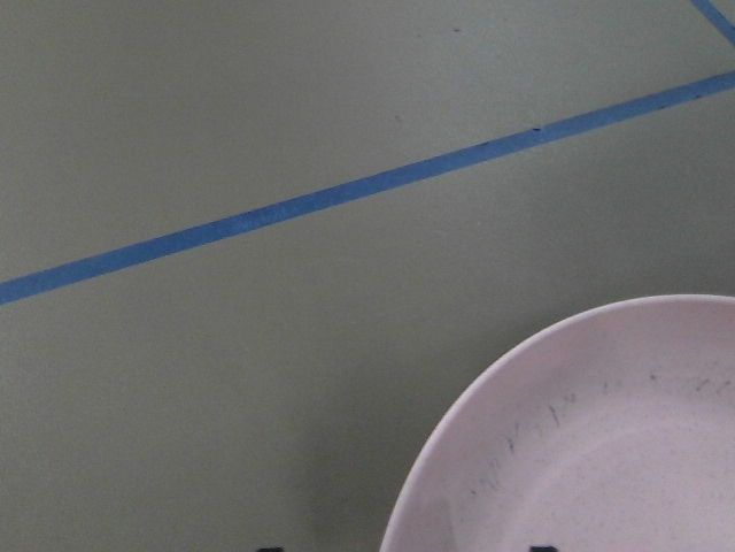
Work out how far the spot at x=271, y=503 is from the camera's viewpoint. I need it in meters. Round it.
The spot at x=271, y=503 sits about 0.18 meters away.
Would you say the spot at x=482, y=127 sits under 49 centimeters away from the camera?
Yes.
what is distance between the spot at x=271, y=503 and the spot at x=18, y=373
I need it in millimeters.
I'd say 109 millimeters.
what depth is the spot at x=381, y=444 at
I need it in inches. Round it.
Looks like 8 inches.
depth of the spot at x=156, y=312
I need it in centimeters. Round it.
21 centimeters from the camera.
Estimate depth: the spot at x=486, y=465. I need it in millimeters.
The camera is 176 millimeters from the spot at x=486, y=465.
